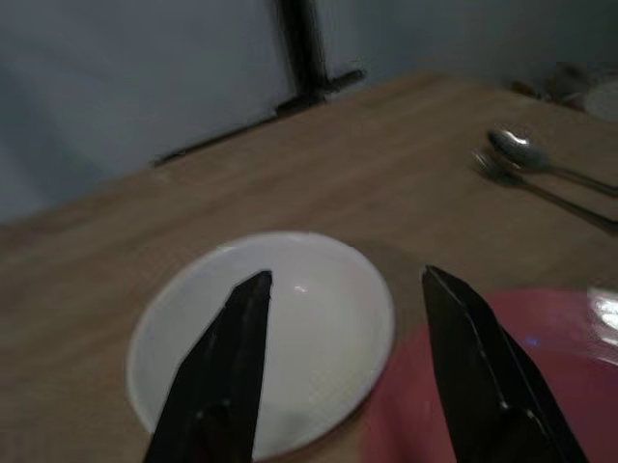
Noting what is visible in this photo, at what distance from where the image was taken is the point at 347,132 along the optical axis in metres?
0.49

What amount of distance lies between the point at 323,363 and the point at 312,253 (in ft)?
0.24

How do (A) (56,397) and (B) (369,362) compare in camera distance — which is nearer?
(B) (369,362)

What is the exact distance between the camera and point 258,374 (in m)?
0.09

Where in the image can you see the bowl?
[298, 328]

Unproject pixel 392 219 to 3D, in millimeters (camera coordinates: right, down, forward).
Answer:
(73, -9, 347)

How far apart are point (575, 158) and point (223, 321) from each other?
0.40m

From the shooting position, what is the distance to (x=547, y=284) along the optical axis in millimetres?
267

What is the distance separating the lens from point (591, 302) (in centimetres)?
22.9

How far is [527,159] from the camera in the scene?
362 mm

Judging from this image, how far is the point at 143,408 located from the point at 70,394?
105mm

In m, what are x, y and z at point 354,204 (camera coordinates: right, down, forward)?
(0.042, -0.024, 0.374)

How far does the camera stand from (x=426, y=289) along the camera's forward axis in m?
0.10

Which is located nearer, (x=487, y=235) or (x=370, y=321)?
(x=370, y=321)

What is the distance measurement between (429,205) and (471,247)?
2.42 inches

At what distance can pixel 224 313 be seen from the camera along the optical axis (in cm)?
8.5

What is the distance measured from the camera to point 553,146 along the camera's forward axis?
15.25 inches
